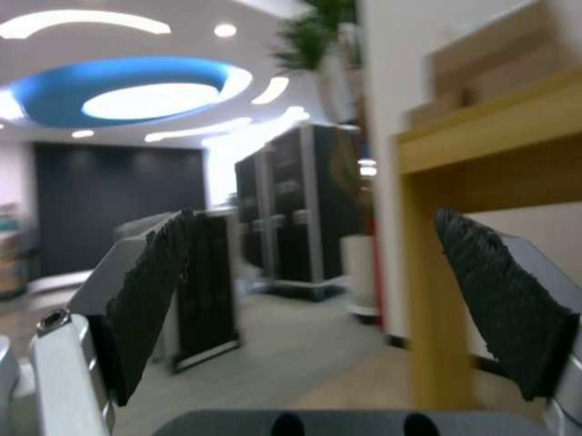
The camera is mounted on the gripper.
**Question:** distance from camera to the point at column 390, row 317? A rough figure will do. Reply in plain English.
**Answer:** About 1.6 m.

**Question:** What distance is the point at column 314, row 300 from the camera at? A rough figure will do. Reply in plain English.
**Answer:** Roughly 2.9 m.

**Question:** is the camera less than 1.2 m away from the point at column 219, row 241
Reply YES or NO.
**Answer:** NO.

